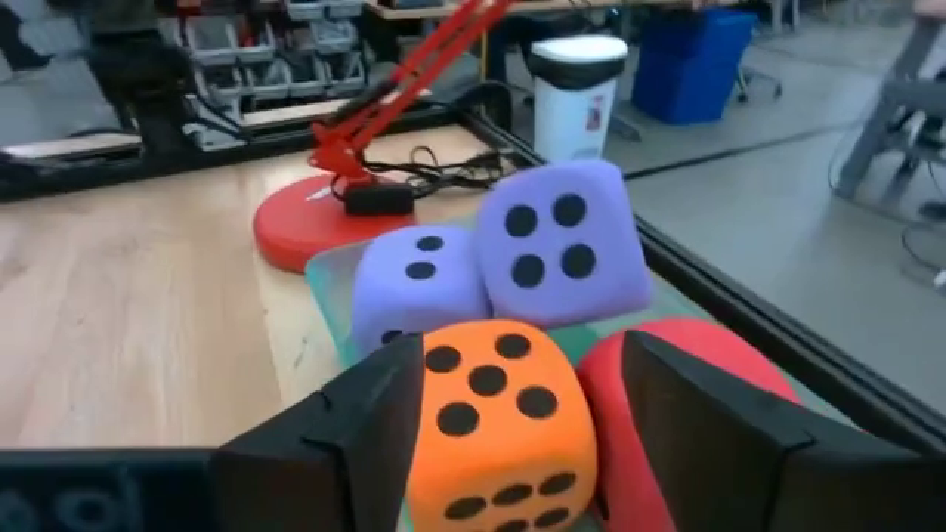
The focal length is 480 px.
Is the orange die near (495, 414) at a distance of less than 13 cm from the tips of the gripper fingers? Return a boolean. True
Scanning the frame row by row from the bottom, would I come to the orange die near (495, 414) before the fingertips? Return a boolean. True
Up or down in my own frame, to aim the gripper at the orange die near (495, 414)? Down
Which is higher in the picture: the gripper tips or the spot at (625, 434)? The gripper tips
